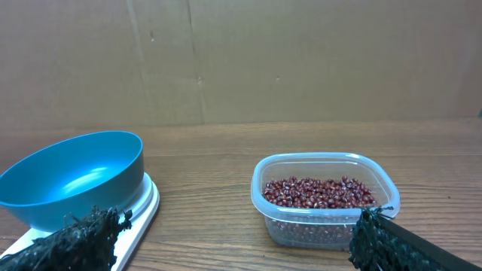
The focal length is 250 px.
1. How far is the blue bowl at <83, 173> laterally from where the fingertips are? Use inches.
9.7 in left
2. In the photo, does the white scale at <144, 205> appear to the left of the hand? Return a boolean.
true
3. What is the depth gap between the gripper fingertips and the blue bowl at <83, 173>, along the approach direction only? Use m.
0.249 m
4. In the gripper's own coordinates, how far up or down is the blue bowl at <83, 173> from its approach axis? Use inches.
5.7 in down
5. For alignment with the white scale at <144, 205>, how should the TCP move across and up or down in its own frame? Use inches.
5.1 in left, 6.1 in down
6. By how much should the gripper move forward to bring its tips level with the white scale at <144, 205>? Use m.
0.189 m
